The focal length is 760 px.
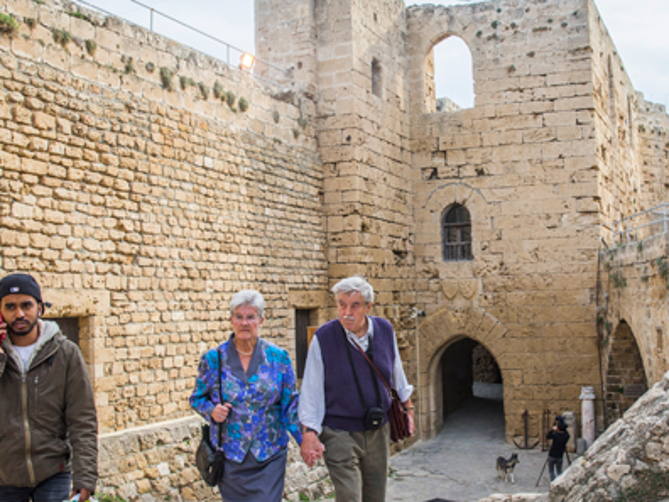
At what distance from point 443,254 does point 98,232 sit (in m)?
7.90

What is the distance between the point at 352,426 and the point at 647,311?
801cm

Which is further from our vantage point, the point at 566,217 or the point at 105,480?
the point at 566,217

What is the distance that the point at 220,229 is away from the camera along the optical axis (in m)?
11.0

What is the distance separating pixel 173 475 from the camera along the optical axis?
9093mm

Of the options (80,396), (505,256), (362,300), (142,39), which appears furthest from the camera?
(505,256)

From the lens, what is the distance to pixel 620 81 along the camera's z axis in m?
17.8

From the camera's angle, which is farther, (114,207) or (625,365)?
(625,365)

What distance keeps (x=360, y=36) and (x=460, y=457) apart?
7.86 m

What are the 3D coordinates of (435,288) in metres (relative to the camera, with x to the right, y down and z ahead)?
(2.04, 0.75, 15.21)

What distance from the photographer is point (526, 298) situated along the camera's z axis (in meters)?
14.6

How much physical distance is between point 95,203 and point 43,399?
246 inches

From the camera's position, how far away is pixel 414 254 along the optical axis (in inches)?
606

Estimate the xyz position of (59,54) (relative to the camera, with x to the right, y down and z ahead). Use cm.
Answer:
(-302, -217, 887)

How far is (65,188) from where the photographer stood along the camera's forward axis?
8759mm

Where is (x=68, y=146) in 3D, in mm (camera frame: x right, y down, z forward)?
(-2931, -1160, 8856)

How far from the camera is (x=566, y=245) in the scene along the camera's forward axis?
565 inches

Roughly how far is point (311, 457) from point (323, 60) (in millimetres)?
10984

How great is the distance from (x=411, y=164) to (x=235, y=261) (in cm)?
550

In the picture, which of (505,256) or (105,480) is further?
(505,256)

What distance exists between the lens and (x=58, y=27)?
8892 mm

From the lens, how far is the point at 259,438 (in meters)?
3.76

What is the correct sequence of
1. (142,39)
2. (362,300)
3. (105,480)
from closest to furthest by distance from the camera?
(362,300), (105,480), (142,39)
